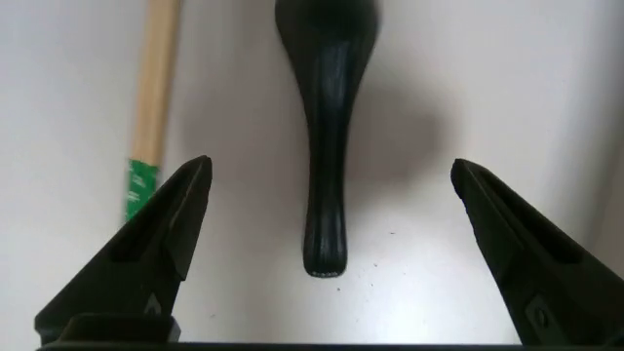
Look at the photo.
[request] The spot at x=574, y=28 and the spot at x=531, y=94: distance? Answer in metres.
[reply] approximately 0.034m
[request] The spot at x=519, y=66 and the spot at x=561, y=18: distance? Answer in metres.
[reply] approximately 0.027m
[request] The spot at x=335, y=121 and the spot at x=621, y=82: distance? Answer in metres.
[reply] approximately 0.140m
